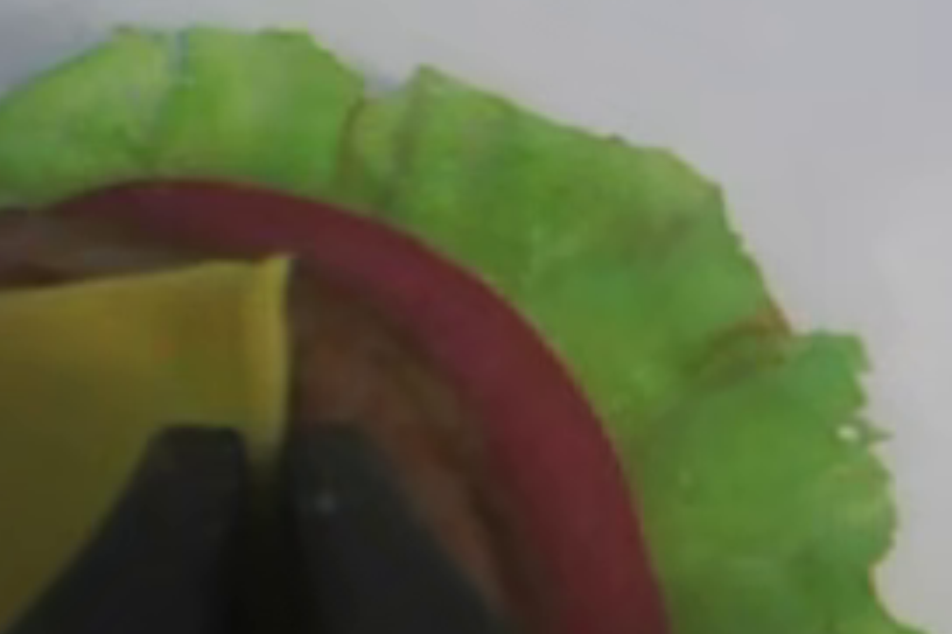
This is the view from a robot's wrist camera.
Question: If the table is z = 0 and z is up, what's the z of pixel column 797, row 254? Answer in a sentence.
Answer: Relative to the table, the height of pixel column 797, row 254 is 0mm.

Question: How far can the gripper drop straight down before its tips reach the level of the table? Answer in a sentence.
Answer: To bring its tips level with the table, the hand must descend 63mm.

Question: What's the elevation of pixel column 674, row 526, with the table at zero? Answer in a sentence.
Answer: Measured up from the table, pixel column 674, row 526 is at 25mm.

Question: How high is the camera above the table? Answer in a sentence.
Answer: The camera is 184mm above the table.

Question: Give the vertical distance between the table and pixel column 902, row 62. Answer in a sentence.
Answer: Pixel column 902, row 62 is 0mm above the table.

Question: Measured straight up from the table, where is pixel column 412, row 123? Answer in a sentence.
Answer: Relative to the table, the height of pixel column 412, row 123 is 22mm.

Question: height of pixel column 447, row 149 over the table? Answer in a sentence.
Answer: Measured up from the table, pixel column 447, row 149 is at 23mm.

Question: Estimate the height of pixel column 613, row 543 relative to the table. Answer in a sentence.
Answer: Measured up from the table, pixel column 613, row 543 is at 32mm.

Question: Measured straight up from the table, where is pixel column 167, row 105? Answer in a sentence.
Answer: Relative to the table, the height of pixel column 167, row 105 is 24mm.

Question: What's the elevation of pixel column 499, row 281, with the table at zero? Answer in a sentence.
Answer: Measured up from the table, pixel column 499, row 281 is at 24mm.

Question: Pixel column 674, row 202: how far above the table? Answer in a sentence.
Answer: Pixel column 674, row 202 is 23mm above the table.

